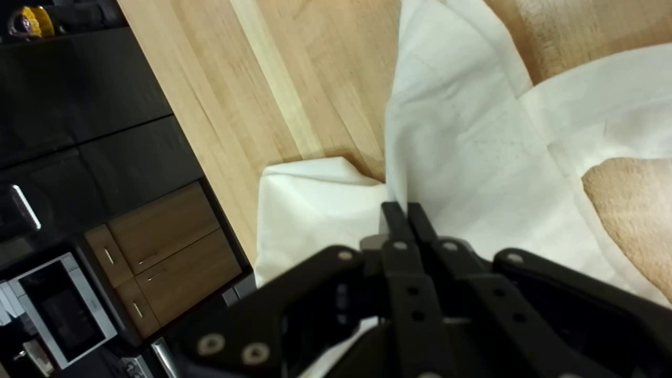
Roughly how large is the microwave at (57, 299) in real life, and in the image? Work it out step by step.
Actual span ~ 55.0 cm
Edge pixels: (37, 266), (89, 352)
Span in the image = sqrt((89 - 37)**2 + (352 - 266)**2) = 100 px
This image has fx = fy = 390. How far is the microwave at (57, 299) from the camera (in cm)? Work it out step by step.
Distance = focal length * actual span / span in the image = 390 * 55.0 / 100 = 214.5 cm
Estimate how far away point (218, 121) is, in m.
0.375
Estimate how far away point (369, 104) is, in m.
0.247
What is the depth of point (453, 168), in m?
0.211
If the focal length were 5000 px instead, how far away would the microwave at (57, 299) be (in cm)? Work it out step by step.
Distance = focal length * actual span / span in the image = 5000 * 55.0 / 100 = 2750.0 cm
